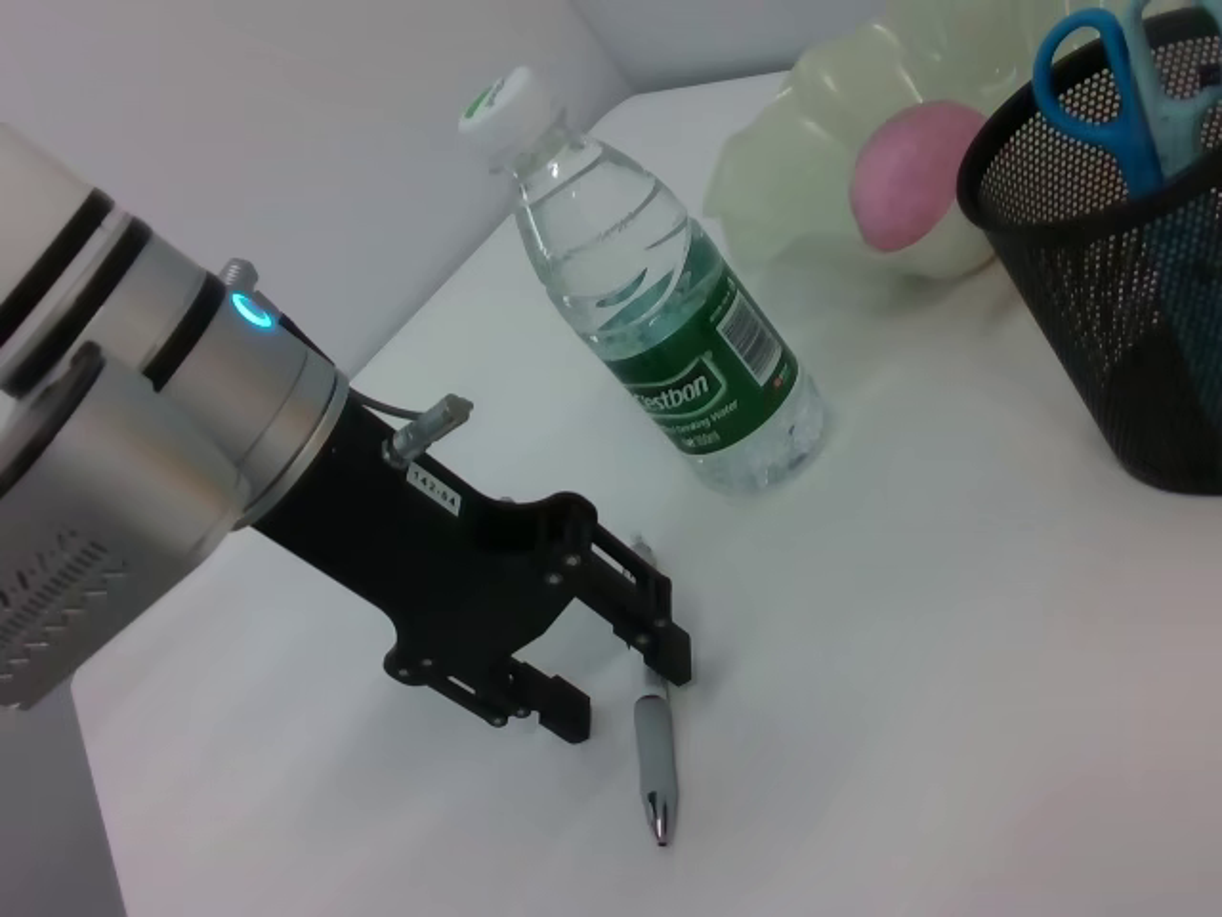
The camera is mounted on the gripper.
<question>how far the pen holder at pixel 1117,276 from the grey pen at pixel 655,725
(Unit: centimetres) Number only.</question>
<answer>20.7</answer>
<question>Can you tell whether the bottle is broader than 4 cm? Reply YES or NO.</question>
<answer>YES</answer>
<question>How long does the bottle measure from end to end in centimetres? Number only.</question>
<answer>18.0</answer>
